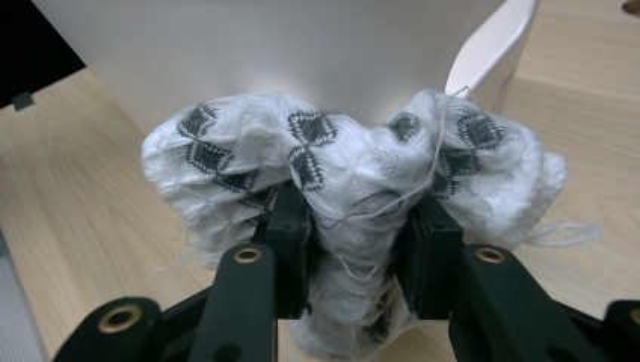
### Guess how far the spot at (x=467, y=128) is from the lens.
3.3 in

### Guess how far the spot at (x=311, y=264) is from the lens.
3.3 in

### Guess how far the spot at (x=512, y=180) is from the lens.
3.3 in

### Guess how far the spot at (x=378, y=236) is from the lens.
3.0 in

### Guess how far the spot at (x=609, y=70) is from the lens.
10.0 in

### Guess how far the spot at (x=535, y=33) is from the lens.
12.1 in

